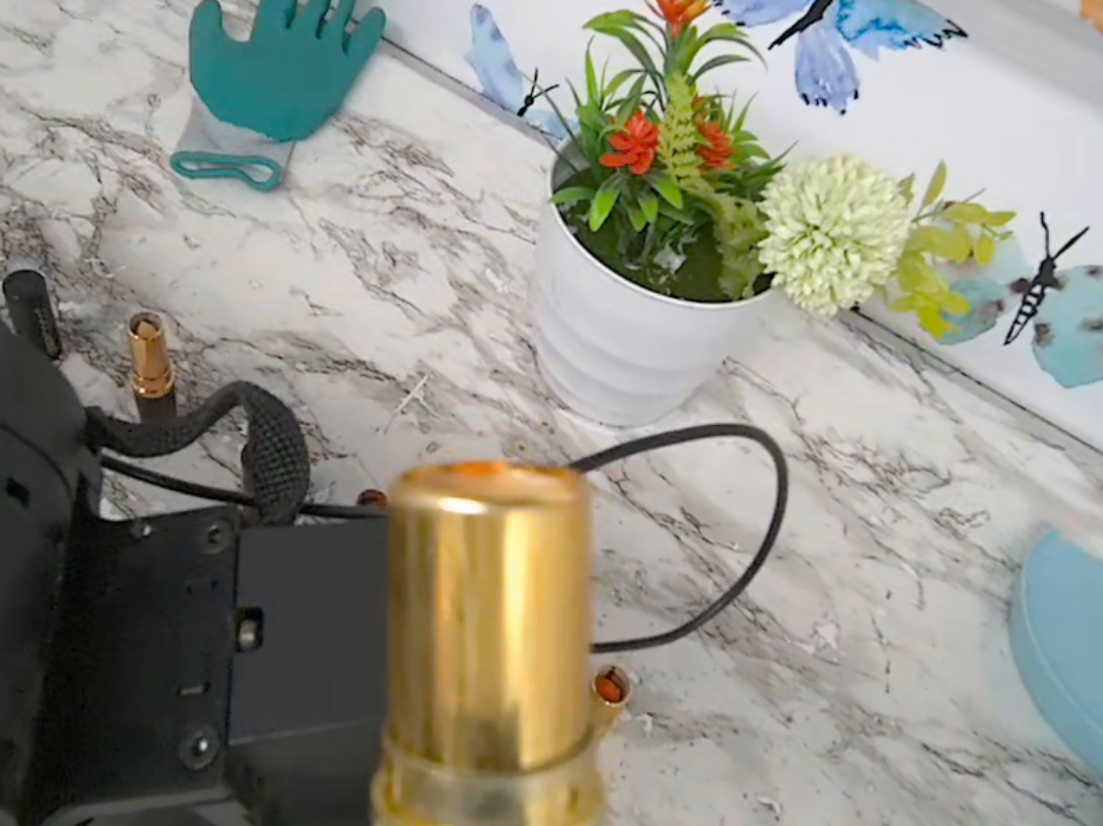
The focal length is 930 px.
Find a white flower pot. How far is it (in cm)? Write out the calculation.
Position in the image: (635, 349)
Endpoints: (532, 299), (716, 367)
Size in the image = √((716 - 532)² + (367 - 299)²) = 196 px
Actual size ≈ 9.6 cm
Distance = focal length · actual size / size in the image = 930 · 9.6 / 196 = 45.6 cm
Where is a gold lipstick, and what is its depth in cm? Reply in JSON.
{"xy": [486, 794], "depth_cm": 7.1}
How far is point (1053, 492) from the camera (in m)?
0.55
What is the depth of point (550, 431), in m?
0.51
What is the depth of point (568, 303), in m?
0.45
